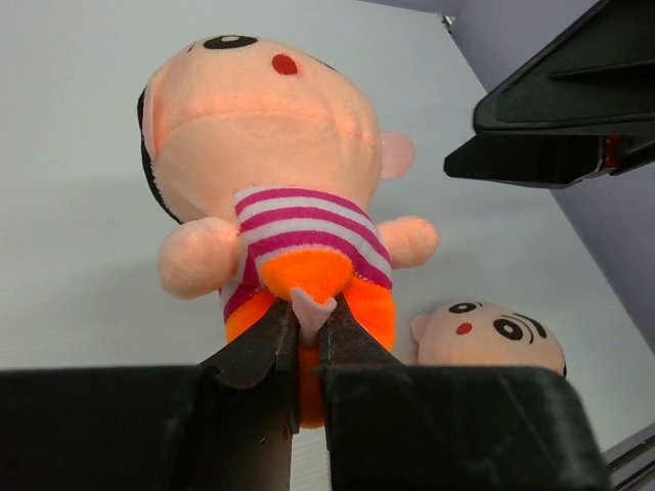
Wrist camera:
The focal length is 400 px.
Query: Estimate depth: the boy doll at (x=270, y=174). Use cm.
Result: 14.3 cm
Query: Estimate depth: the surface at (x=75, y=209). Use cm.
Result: 32.7 cm
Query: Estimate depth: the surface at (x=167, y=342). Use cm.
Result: 30.3 cm
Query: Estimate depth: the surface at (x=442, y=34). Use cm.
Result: 70.2 cm
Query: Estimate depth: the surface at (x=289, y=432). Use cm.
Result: 9.0 cm
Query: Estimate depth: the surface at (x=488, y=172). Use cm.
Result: 26.3 cm
